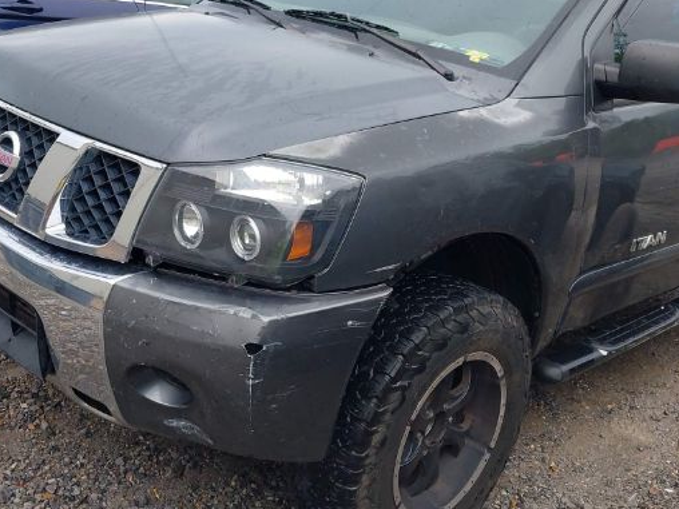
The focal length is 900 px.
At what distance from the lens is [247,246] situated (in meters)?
2.14

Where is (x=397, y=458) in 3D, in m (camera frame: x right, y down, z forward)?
(0.16, 0.55, 2.47)

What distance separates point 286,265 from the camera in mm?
2128

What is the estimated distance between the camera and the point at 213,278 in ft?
7.23

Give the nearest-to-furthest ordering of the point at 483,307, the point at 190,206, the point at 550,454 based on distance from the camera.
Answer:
the point at 190,206, the point at 483,307, the point at 550,454

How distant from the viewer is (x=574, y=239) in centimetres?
285

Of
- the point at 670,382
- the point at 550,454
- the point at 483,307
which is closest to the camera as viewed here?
the point at 483,307

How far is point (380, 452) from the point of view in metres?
2.39

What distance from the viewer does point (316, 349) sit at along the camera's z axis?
7.10 ft

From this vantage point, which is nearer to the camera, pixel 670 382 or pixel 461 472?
pixel 461 472

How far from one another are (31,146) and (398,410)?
122 centimetres

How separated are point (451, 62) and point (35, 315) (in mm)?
1434

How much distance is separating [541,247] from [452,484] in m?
0.77

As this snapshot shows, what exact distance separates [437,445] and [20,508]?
126 centimetres

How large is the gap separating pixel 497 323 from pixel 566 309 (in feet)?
1.74

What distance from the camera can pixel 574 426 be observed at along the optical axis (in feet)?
11.7

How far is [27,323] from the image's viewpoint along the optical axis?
250 cm

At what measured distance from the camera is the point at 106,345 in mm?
2225

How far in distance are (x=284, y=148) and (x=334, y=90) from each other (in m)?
0.36

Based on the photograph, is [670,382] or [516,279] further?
[670,382]

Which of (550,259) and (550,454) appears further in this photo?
(550,454)

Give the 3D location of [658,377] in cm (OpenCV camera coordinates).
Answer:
(146, 56, 409)

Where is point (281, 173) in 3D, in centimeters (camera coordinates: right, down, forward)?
(-14, -19, 214)
